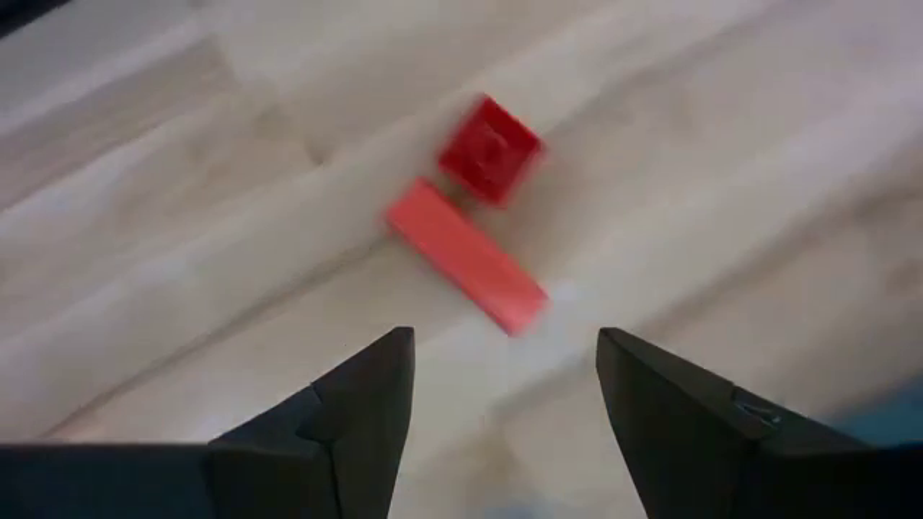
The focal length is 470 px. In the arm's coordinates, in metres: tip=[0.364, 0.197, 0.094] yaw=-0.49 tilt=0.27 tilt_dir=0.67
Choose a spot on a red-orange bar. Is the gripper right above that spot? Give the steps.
Red-orange bar: pixel (465, 255)
Spot straight below the gripper: (468, 289)
Gap right in the picture ≈ -0.002 m
Gap up in the picture ≈ 0.014 m
Picture right, in the arm's axes = (cos(yaw), sin(yaw)) = (cos(-0.49), sin(-0.49)) = (0.882, -0.471)
Picture up, in the arm's axes = (-sin(yaw), cos(yaw)) = (0.471, 0.882)
Move = gap right × picture right + gap up × picture up = -0.002 × (0.882, -0.471) + 0.014 × (0.471, 0.882) = (0.005, 0.013) m
Goal = tip + move = (0.364, 0.197) + (0.005, 0.013) = (0.369, 0.210) m
Distance to move = √(0.005² + 0.013²) = 0.014 m
Lined up (within 0.02 m)? 0.014 < 0.02, so yes
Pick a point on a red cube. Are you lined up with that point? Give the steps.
Red cube: pixel (489, 147)
Spot straight below the gripper: (468, 289)
Gap right in the picture ≈ 0.007 m
Gap up in the picture ≈ 0.056 m
Picture right, in the arm's axes = (cos(yaw), sin(yaw)) = (cos(-0.49), sin(-0.49)) = (0.882, -0.471)
Picture up, in the arm's axes = (-sin(yaw), cos(yaw)) = (0.471, 0.882)
Move = gap right × picture right + gap up × picture up = 0.007 × (0.882, -0.471) + 0.056 × (0.471, 0.882) = (0.033, 0.046) m
Goal = tip + move = (0.364, 0.197) + (0.033, 0.046) = (0.397, 0.243) m
Distance to move = √(0.033² + 0.046²) = 0.057 m
Lined up (within 0.02 m)? 0.057 ≥ 0.02, so no
